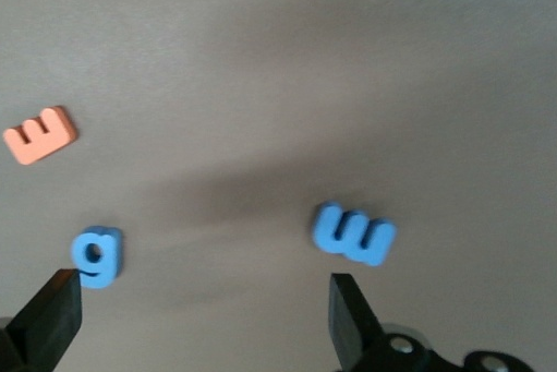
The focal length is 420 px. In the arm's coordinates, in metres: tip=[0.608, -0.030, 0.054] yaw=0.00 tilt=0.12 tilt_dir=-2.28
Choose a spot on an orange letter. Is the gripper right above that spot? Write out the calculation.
Orange letter: pixel (34, 140)
Where the gripper would land: (221, 230)
Gap right in the picture ≈ -0.093 m
Gap up in the picture ≈ 0.051 m
Picture right, in the arm's axes = (cos(yaw), sin(yaw)) = (cos(0.00), sin(0.00)) = (1.000, 0.000)
Picture up, in the arm's axes = (-sin(yaw), cos(yaw)) = (0.000, 1.000)
Move = gap right × picture right + gap up × picture up = -0.093 × (1.000, 0.000) + 0.051 × (0.000, 1.000) = (-0.093, 0.051) m
Target = tip + move = (0.608, -0.030) + (-0.093, 0.051) = (0.515, 0.021) m
Distance to move = √((-0.093)² + 0.051²) = 0.106 m
Lined up (within 0.02 m)? 0.106 ≥ 0.02, so no
